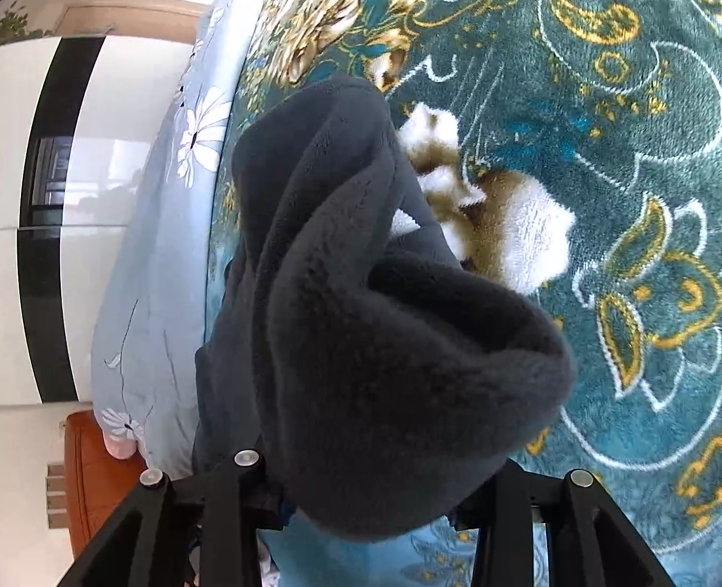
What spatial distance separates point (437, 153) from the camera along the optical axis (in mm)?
146

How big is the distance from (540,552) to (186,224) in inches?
23.48

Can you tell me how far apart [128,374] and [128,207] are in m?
0.940

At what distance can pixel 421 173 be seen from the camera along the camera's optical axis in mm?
154

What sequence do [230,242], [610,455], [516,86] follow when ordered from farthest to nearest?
[230,242] > [516,86] > [610,455]

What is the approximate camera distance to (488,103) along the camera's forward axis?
121mm

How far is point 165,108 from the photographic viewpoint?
1232 millimetres

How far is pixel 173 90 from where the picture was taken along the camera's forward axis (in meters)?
1.219

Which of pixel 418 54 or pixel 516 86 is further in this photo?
pixel 418 54

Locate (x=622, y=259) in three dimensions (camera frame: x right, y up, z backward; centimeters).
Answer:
(9.1, 1.4, -8.4)

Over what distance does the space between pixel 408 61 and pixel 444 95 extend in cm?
4.3

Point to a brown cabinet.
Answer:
[96, 473]

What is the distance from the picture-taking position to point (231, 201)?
1.266ft

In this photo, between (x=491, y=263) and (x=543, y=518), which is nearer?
(x=543, y=518)

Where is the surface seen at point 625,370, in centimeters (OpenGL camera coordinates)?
(9.4, -2.5, -8.3)

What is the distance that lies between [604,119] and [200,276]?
0.572 m

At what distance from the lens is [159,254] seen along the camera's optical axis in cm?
64.5

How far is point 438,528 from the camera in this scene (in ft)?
0.461
